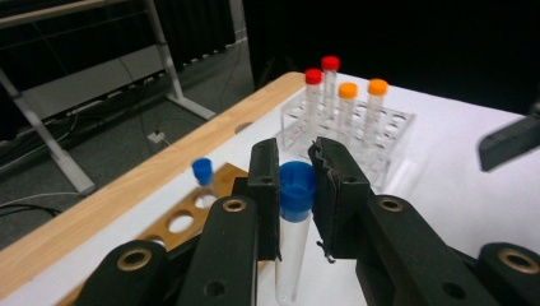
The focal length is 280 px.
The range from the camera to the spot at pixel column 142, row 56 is 1.59 metres.
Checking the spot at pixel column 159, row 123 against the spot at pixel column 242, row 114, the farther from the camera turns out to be the spot at pixel column 159, row 123.
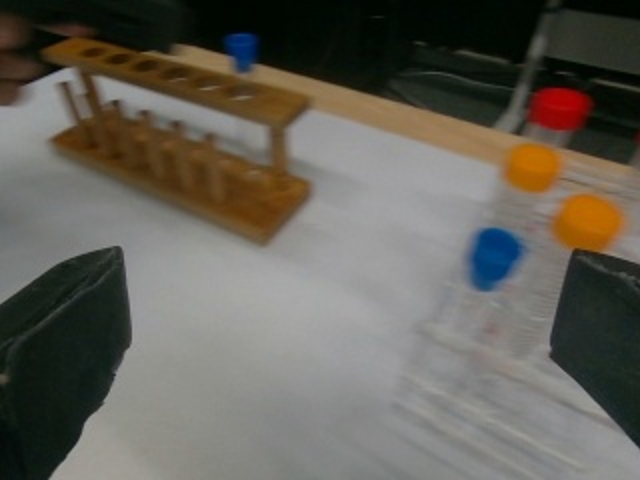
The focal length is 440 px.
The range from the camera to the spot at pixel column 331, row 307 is 0.27 metres.
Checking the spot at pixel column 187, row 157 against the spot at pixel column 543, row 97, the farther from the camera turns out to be the spot at pixel column 187, row 157.
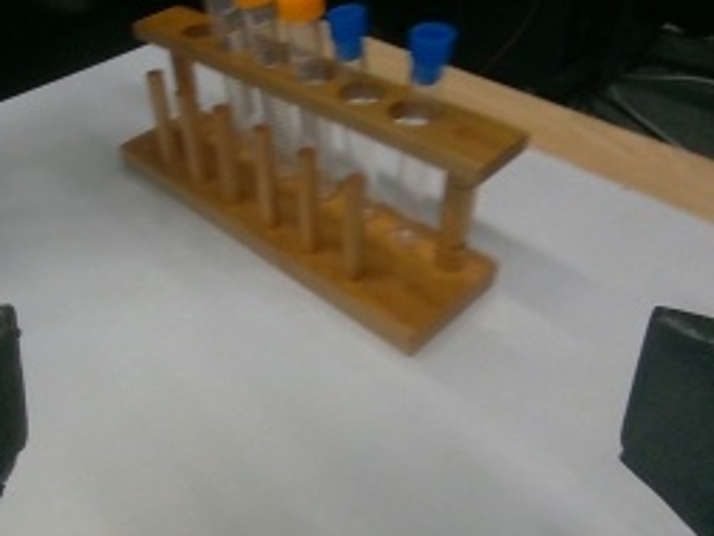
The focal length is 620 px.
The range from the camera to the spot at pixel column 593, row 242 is 0.35 metres.
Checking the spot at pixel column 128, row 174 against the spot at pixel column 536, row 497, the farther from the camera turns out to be the spot at pixel column 128, row 174.
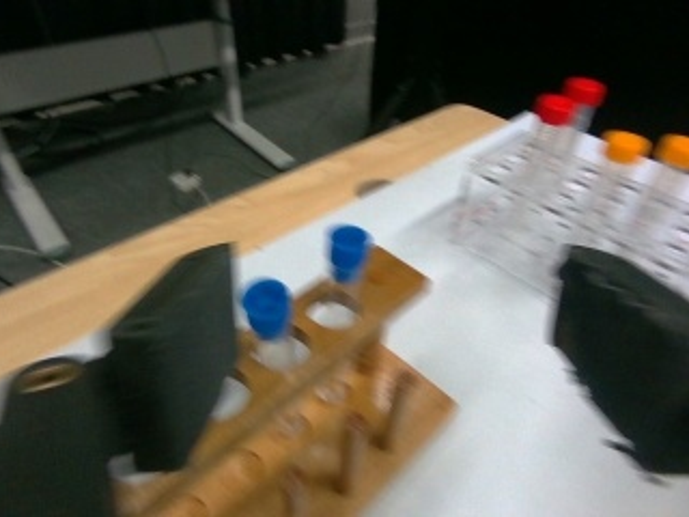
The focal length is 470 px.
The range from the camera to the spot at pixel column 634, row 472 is 0.24 metres.
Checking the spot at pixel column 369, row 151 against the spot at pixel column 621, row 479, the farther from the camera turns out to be the spot at pixel column 369, row 151.
